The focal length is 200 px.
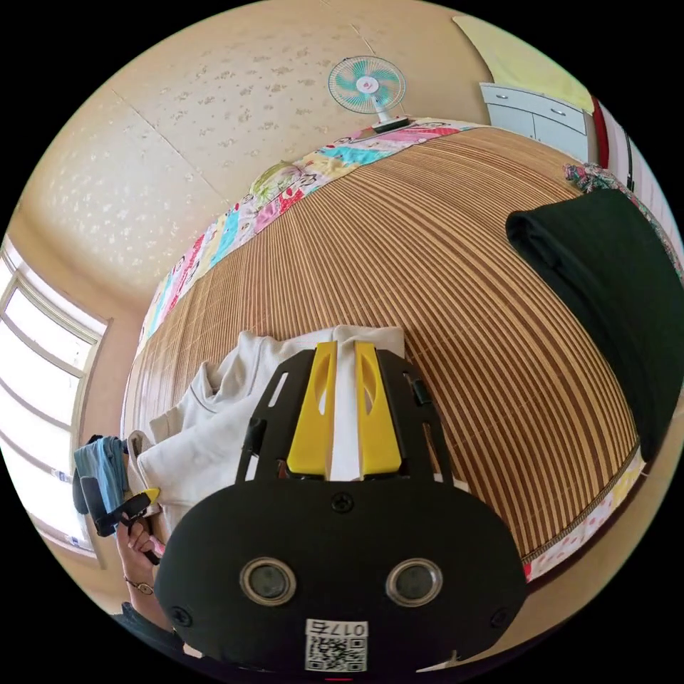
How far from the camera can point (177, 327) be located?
1.750ft

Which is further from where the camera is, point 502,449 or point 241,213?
point 241,213

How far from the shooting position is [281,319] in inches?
11.85

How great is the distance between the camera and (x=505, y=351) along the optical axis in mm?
150

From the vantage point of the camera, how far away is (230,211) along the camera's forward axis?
0.929 meters

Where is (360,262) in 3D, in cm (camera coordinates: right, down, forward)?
(2.9, -12.9, 27.7)

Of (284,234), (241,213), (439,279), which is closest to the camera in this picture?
(439,279)

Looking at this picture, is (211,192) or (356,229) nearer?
(356,229)

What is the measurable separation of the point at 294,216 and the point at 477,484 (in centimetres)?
62.4

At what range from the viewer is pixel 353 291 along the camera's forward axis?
260 millimetres

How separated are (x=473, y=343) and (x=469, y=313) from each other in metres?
0.035

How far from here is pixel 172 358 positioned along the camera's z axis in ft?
1.510

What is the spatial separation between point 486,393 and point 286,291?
319mm

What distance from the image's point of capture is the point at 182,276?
843 millimetres

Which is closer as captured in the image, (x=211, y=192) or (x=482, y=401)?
(x=482, y=401)

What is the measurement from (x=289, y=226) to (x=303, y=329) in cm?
34.4

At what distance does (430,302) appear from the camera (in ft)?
0.670

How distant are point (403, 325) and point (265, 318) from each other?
22.8 cm

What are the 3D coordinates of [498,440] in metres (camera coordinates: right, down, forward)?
(0.129, 0.074, 0.125)

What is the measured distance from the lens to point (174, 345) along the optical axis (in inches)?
19.14

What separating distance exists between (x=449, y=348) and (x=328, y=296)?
0.174 m

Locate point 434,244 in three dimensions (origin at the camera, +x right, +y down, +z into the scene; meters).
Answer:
(0.128, -0.145, 0.234)

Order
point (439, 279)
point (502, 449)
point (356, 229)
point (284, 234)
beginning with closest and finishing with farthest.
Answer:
point (502, 449), point (439, 279), point (356, 229), point (284, 234)
